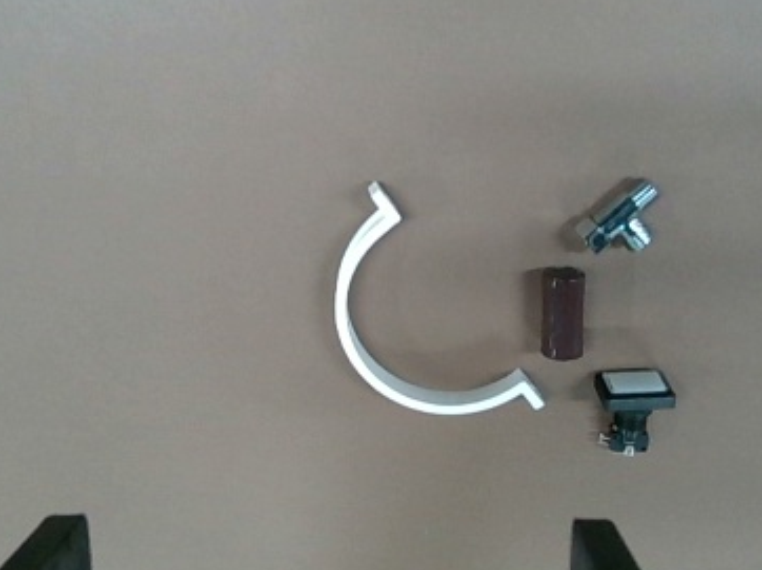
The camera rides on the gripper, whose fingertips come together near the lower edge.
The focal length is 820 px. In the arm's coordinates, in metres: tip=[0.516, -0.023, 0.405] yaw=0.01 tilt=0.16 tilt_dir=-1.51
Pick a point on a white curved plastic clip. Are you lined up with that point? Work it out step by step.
White curved plastic clip: pixel (432, 400)
Spot straight below the gripper: (360, 199)
Gap right in the image: about 0.048 m
Gap up in the image: about -0.147 m
Image right, in the arm's axes = (cos(yaw), sin(yaw)) = (cos(0.01), sin(0.01)) = (1.000, 0.010)
Image up, in the arm's axes = (-sin(yaw), cos(yaw)) = (-0.010, 1.000)
Move = gap right * image right + gap up * image up = 0.048 * (1.000, 0.010) + (-0.147) * (-0.010, 1.000) = (0.049, -0.147) m
New position = tip + move = (0.516, -0.023) + (0.049, -0.147) = (0.565, -0.170) m
Distance to move = sqrt(0.049^2 + (-0.147)^2) = 0.155 m
Lined up (within 0.02 m)? 0.155 >= 0.02, so no
